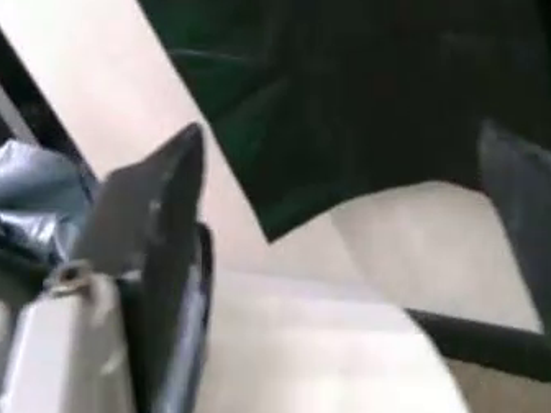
Query: From where the camera stands, is the spot at 410,128 or the spot at 453,231 closer? Format: JSON
Result: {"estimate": "spot at 410,128"}
Query: Compute the depth of the spot at 171,105 in camera coordinates. I need it in cm. Format: JSON
Result: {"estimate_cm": 64.5}
Query: Tell me the distance between the camera and the spot at 371,63. I need it in cm. Format: JSON
Result: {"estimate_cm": 39.0}
Query: What distance separates the spot at 471,287 from the camera? I need it in cm. Format: JSON
Result: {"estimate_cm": 53.6}
Query: Out of the spot at 38,36 and the spot at 336,241, which one is the farther away? Format: JSON
Result: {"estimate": "spot at 38,36"}
